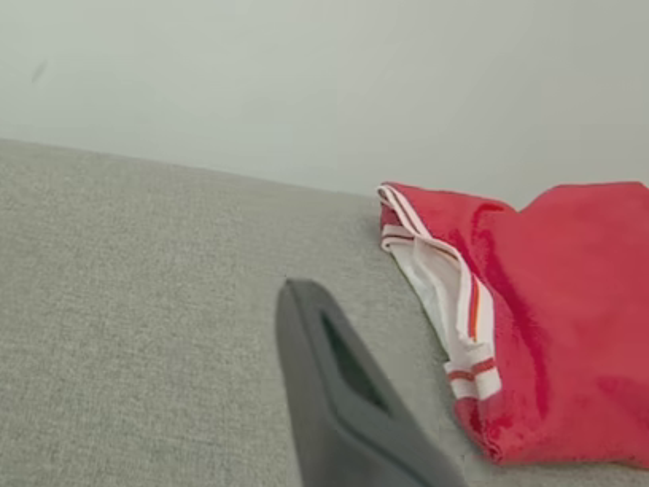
How far does the spot at (406, 440) lie from the point of view of this shot?
8.4 centimetres
how about the spot at (525, 242), is it farther than 79 centimetres from the camera
Answer yes or no.
no
How much distance separates the camera from the spot at (579, 284)?
35.3 centimetres
How far from the spot at (525, 242) is the spot at (406, 440)?
29.9 centimetres
